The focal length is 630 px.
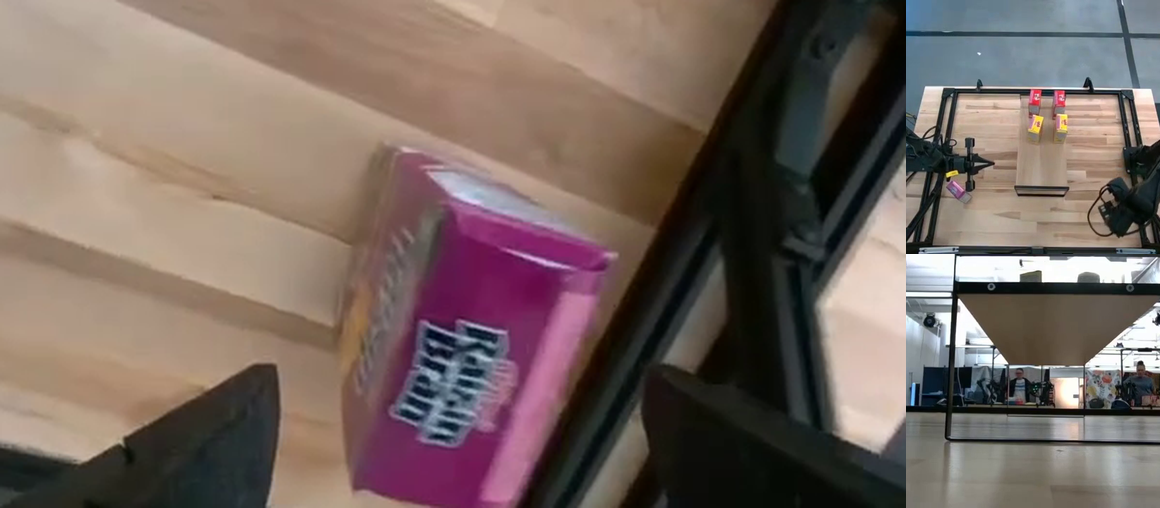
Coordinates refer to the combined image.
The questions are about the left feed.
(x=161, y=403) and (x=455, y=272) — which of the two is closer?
(x=455, y=272)

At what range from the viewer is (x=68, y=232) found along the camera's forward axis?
0.746 feet

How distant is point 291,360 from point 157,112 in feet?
0.361

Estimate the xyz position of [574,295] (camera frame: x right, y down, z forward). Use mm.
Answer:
(26, 9, 140)

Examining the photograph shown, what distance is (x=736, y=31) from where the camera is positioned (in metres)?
0.259

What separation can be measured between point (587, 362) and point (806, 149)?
121 millimetres

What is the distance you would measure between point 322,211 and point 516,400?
13.0 cm

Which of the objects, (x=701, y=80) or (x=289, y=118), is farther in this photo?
(x=701, y=80)

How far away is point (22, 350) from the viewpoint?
0.779ft

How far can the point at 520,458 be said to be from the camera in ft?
0.491

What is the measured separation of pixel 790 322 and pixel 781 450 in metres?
0.150

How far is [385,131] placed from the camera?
0.242m

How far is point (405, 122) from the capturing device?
0.795 feet

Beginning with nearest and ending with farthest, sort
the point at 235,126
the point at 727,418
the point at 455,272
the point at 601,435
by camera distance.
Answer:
the point at 727,418 → the point at 455,272 → the point at 235,126 → the point at 601,435

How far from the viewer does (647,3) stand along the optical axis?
24.9 centimetres

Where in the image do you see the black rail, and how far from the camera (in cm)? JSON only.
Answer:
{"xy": [748, 265], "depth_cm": 22.4}

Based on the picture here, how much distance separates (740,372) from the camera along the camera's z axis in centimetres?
21.7

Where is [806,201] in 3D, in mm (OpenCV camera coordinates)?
(122, -18, 227)

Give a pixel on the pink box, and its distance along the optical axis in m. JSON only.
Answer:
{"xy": [467, 353], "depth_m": 0.139}
